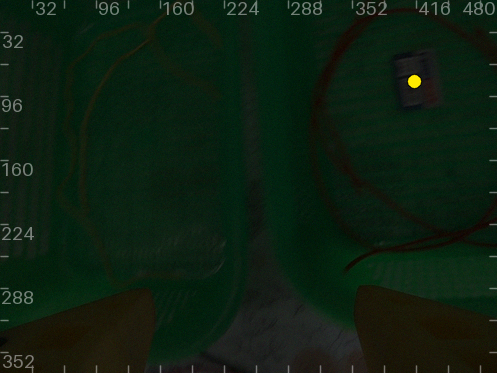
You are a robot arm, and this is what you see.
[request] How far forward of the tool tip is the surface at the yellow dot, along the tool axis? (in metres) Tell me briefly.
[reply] Looks like 0.210 m.
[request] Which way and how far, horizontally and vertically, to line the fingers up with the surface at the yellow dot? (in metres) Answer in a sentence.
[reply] Correction is 0.145 m right and 0.043 m up.
